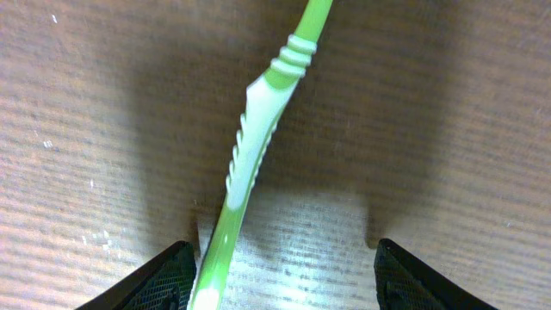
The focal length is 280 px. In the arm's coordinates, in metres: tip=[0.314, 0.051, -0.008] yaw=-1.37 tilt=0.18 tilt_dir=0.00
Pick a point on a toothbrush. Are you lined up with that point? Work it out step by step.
Toothbrush: at (270, 89)
Spot straight below the gripper: (274, 246)
Offset right in the image ≈ -0.002 m
Offset up in the image ≈ 0.055 m
Image right, in the arm's axes = (cos(yaw), sin(yaw)) = (cos(-1.37), sin(-1.37)) = (0.199, -0.980)
Image up, in the arm's axes = (-sin(yaw), cos(yaw)) = (0.980, 0.199)
Move = offset right × image right + offset up × image up = -0.002 × (0.199, -0.980) + 0.055 × (0.980, 0.199) = (0.054, 0.013) m
New position = tip + move = (0.314, 0.051) + (0.054, 0.013) = (0.368, 0.064) m
Distance to move = √(0.054² + 0.013²) = 0.056 m
Lined up (within 0.02 m)? 0.056 ≥ 0.02, so no
